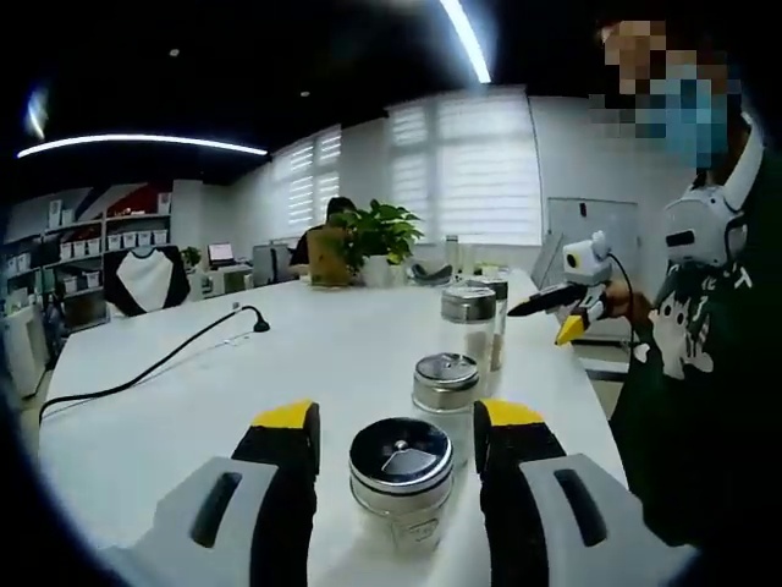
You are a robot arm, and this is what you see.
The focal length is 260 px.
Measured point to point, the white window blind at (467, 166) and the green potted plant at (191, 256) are one hundred twenty-eight inches apart.
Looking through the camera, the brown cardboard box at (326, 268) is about forty-one inches away.
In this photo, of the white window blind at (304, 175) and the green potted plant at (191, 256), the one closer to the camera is the green potted plant.
